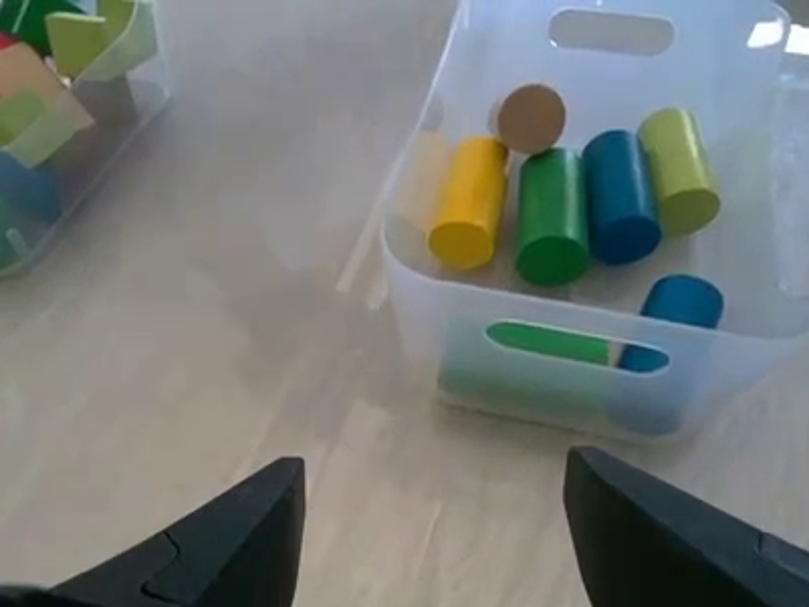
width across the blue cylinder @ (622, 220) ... 2.7 cm.
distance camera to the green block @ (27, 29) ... 34.3 cm.
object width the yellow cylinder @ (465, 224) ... 2.8 cm.
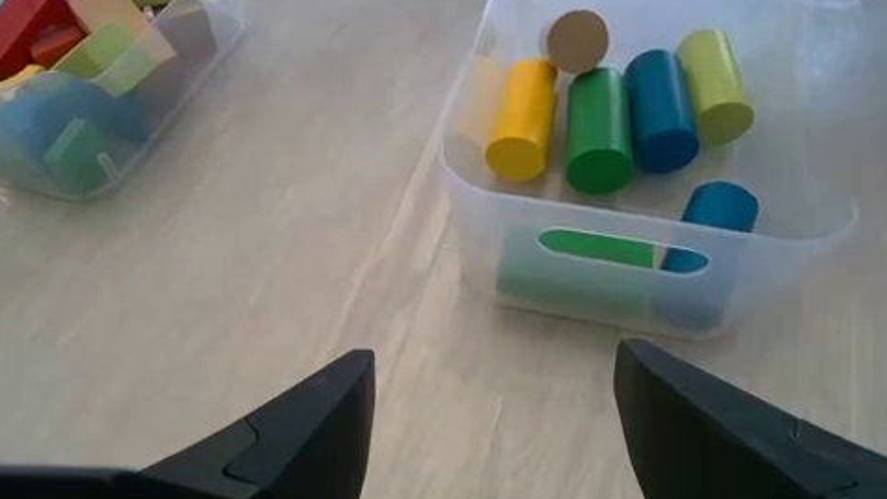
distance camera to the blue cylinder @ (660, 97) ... 28.9 cm.
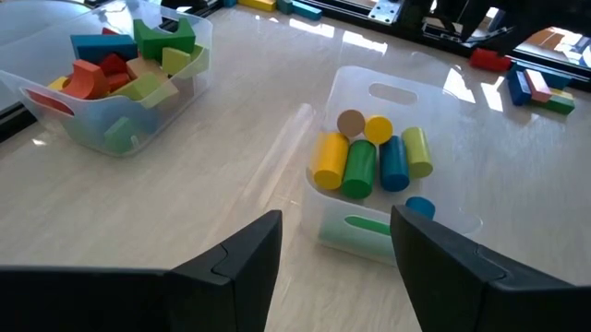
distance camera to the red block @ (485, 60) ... 54.3 cm.
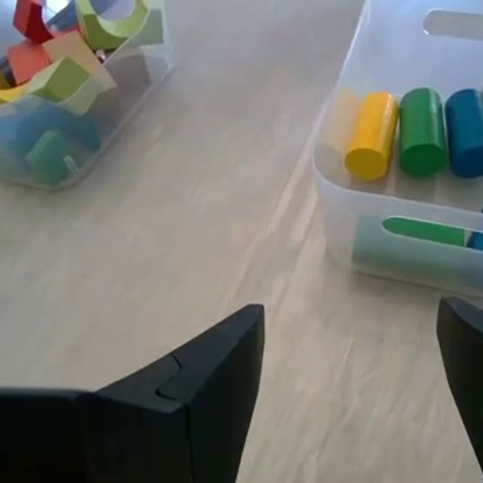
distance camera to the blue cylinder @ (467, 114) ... 29.5 cm.
